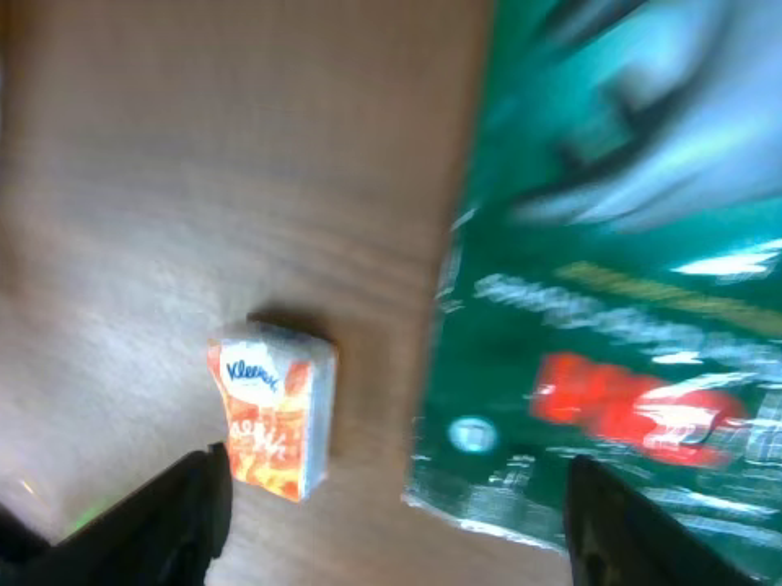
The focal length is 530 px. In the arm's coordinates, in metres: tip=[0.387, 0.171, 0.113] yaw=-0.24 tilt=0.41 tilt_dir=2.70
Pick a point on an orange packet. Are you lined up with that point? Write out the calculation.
Orange packet: at (271, 363)
Spot straight below the gripper: (506, 291)
Error right in the picture ≈ -0.097 m
Error up in the picture ≈ -0.043 m
Picture right, in the arm's axes = (cos(yaw), sin(yaw)) = (cos(-0.24), sin(-0.24)) = (0.971, -0.238)
Picture up, in the arm's axes = (-sin(yaw), cos(yaw)) = (0.238, 0.971)
Move = error right × picture right + error up × picture up = -0.097 × (0.971, -0.238) + (-0.043) × (0.238, 0.971) = (-0.104, -0.019) m
Goal = tip + move = (0.387, 0.171) + (-0.104, -0.019) = (0.283, 0.152) m
Length of the move = √((-0.104)² + (-0.019)²) = 0.106 m
Lined up (within 0.02 m)? 0.106 ≥ 0.02, so no
